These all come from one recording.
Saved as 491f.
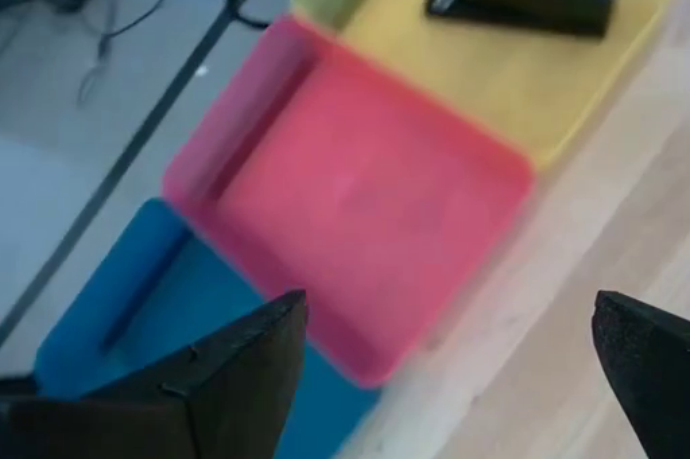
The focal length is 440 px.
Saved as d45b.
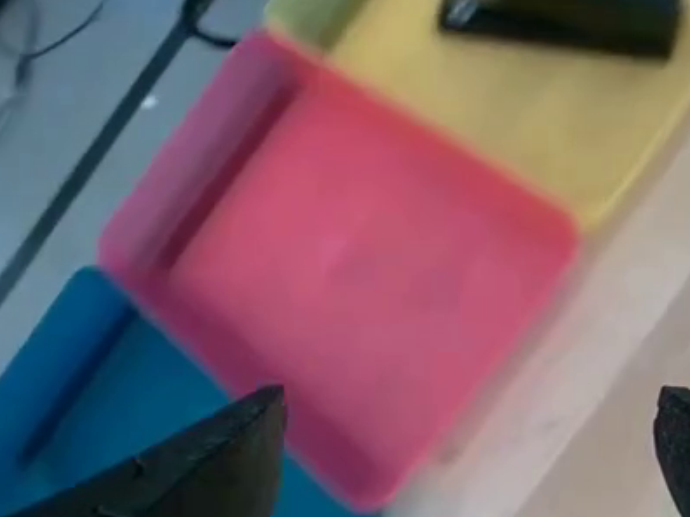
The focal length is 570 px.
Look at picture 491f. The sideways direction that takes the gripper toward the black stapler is right.
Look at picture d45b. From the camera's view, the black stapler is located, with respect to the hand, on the right.
